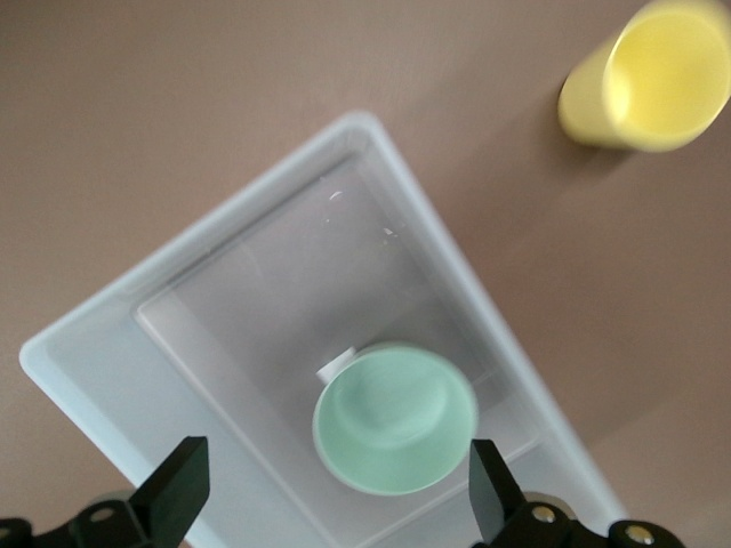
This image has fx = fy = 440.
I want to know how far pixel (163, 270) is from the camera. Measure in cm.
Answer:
33.1 cm
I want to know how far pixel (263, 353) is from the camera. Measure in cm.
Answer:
35.4 cm
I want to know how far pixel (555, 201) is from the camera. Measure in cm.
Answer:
33.6 cm
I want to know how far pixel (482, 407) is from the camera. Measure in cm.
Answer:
37.0 cm
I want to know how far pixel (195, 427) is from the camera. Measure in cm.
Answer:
33.6 cm
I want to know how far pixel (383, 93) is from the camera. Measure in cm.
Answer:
31.4 cm
